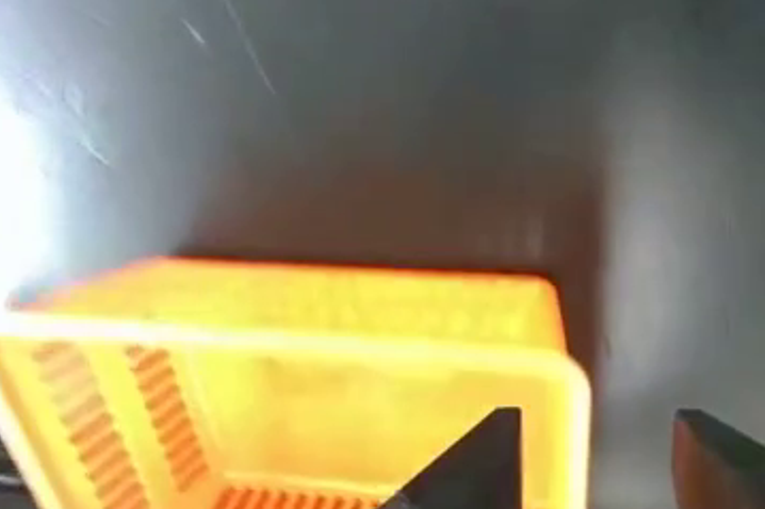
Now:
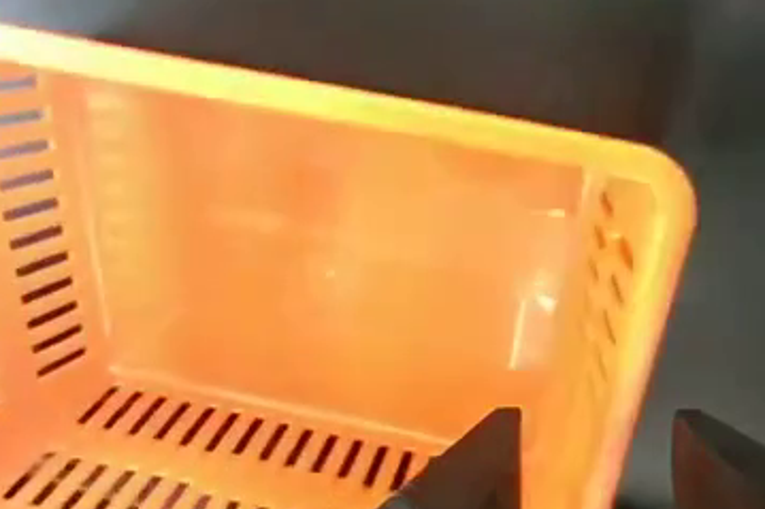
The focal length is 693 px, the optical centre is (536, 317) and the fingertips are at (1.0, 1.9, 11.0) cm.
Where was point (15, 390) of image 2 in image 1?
[164, 504]
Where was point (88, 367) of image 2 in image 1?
[211, 476]
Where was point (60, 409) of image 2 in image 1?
out of view
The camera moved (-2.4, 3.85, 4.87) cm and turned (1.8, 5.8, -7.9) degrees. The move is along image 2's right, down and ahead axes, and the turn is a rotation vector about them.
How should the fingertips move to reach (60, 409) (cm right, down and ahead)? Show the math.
In image 1: out of view, so can't triangulate
Estimated depth ≈ 20.7 cm
Right of the camera ≈ -14.4 cm
Down from the camera ≈ 2.8 cm
Offset = (right, down, depth) - fingertips = (-14.4, 2.8, 20.7) - (1.0, 1.9, 11.0) = (-15.4, 0.9, 9.7) cm
Between the fingers? no
